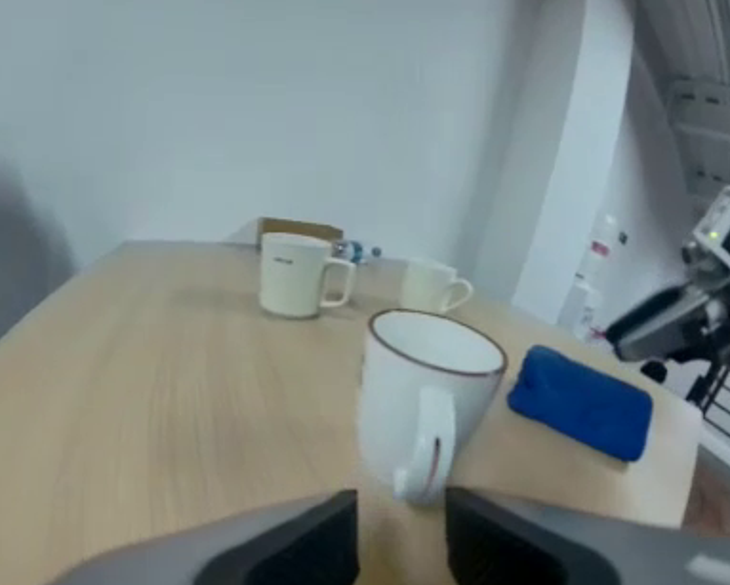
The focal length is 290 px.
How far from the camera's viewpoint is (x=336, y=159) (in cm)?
87.5

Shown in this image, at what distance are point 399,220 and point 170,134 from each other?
2.448ft

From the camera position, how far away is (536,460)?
18.7 centimetres

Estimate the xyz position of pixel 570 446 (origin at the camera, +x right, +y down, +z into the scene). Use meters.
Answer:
(0.196, 0.139, 0.206)

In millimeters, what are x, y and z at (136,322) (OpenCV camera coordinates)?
(-255, 24, 276)

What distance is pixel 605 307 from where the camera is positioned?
2.246 meters

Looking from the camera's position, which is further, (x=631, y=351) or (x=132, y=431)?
(x=631, y=351)

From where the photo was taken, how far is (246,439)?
0.164 meters

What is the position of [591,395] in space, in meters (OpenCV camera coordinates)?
(0.209, 0.087, 0.207)

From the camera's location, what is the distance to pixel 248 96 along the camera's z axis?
70.4 cm

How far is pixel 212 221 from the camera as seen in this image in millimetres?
770

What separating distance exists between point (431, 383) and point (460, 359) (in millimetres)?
52

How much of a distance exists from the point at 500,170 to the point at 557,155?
0.255 m

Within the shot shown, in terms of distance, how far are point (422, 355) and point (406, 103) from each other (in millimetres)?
994

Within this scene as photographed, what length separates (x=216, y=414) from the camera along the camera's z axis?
18.0 cm

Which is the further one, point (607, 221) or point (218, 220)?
point (607, 221)

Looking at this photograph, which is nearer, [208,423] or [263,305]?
[208,423]

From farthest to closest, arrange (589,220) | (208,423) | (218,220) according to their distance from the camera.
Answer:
(589,220) → (218,220) → (208,423)

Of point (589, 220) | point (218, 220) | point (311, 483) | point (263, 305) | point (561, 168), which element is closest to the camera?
point (311, 483)

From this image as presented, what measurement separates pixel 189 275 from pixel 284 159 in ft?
1.622

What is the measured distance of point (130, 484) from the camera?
0.110m

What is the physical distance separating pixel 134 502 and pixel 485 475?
8.71 inches

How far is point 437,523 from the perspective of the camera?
12.7cm
